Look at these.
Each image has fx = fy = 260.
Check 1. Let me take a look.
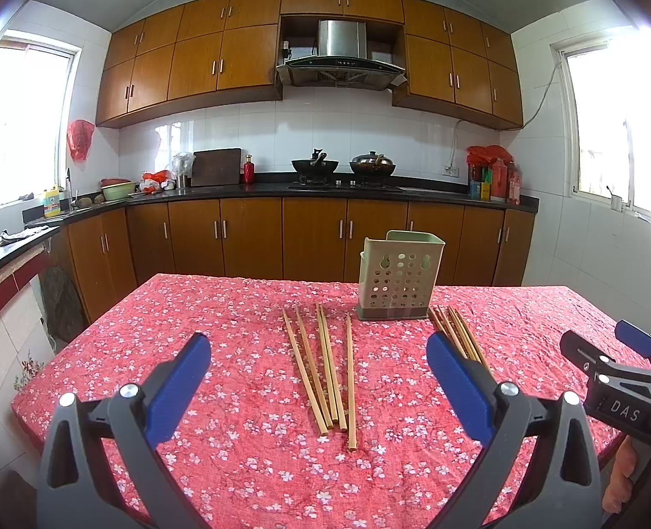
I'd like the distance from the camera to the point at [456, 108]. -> 1536 mm
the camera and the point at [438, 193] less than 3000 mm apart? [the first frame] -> yes
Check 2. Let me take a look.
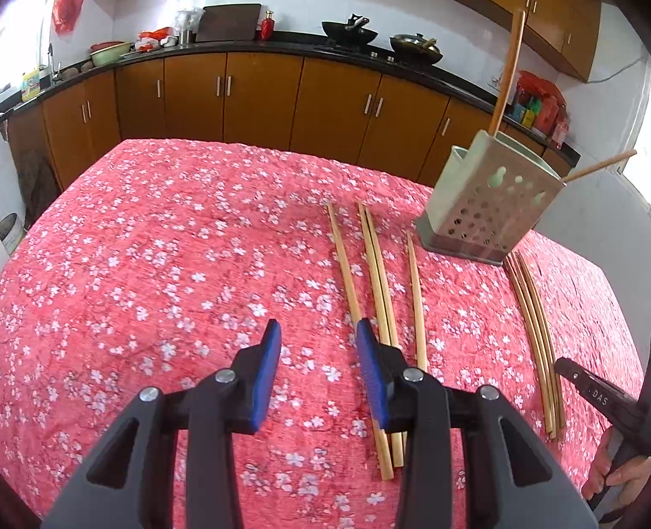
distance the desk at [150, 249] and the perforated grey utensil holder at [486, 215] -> 322 mm
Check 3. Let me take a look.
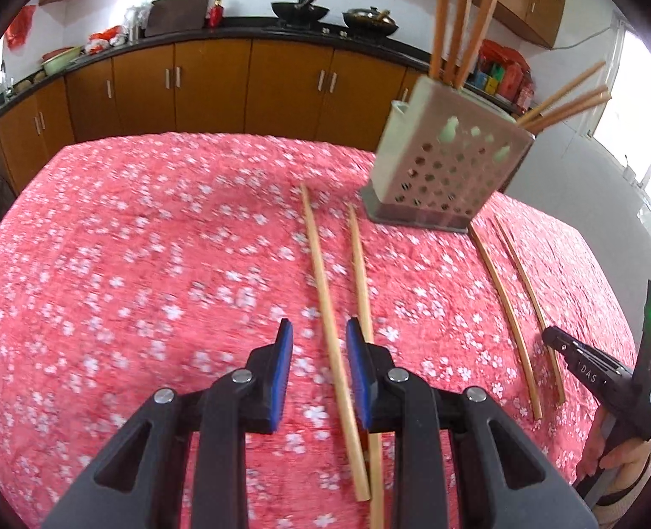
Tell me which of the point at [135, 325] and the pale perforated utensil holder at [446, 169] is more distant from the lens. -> the pale perforated utensil holder at [446, 169]
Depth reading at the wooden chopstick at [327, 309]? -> 168 mm
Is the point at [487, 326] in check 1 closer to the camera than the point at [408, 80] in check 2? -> yes
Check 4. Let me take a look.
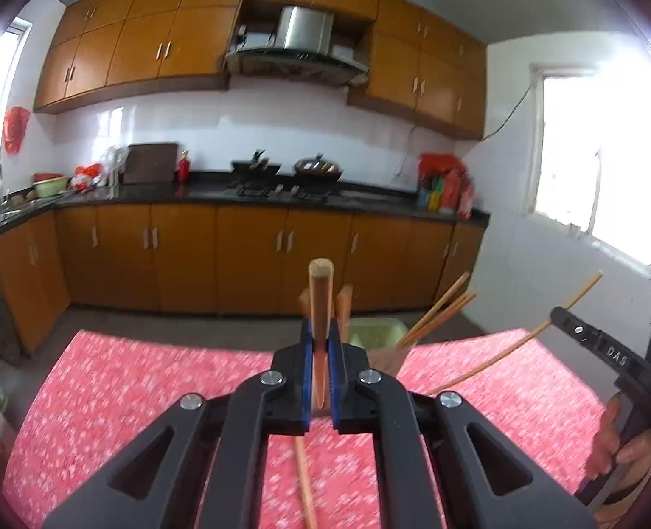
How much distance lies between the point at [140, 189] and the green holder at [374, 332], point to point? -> 1625 mm
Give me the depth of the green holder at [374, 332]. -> 363 mm
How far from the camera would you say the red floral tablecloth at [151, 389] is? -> 311 mm
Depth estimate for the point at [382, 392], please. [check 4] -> 71 mm
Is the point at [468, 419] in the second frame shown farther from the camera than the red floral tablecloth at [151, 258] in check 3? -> no
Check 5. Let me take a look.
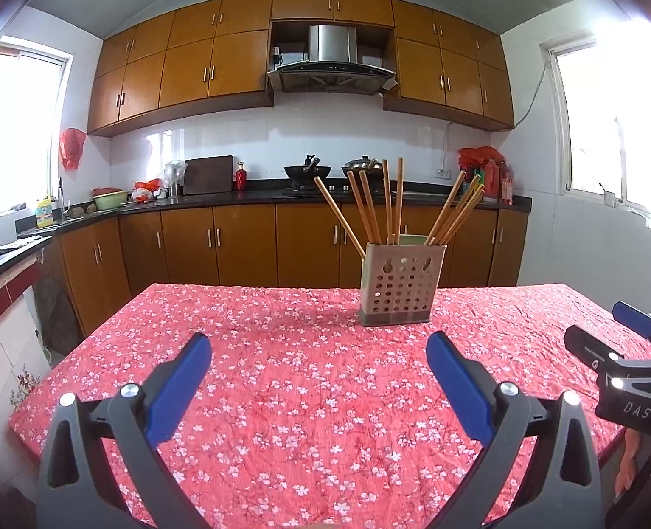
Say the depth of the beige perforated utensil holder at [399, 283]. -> 399 mm
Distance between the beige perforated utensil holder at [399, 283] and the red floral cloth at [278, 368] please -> 222 mm
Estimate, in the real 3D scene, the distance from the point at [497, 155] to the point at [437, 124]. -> 589 mm
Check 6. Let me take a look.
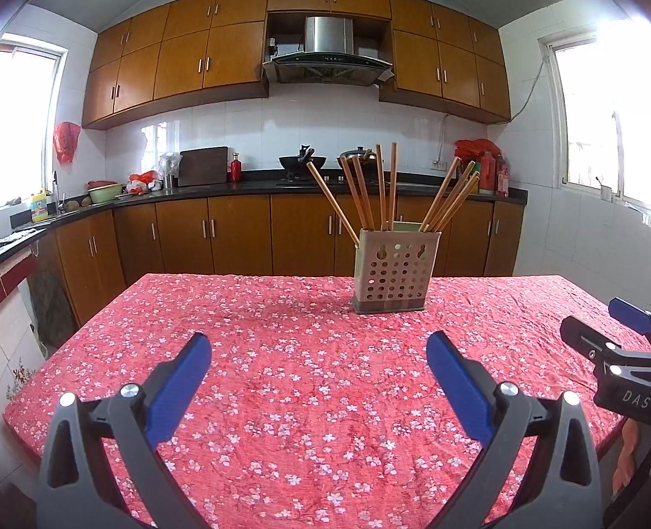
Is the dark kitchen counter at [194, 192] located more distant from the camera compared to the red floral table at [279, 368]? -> yes
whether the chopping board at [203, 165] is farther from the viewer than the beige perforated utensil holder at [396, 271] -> yes
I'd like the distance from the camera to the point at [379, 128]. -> 1842 mm
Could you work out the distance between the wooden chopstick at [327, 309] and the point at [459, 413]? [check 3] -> 114 mm
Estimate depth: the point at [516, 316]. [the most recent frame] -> 396 mm
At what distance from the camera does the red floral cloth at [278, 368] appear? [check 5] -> 316 mm
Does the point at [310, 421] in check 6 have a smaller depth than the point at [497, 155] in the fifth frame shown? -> yes
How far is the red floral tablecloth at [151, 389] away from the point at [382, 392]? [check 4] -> 411 mm
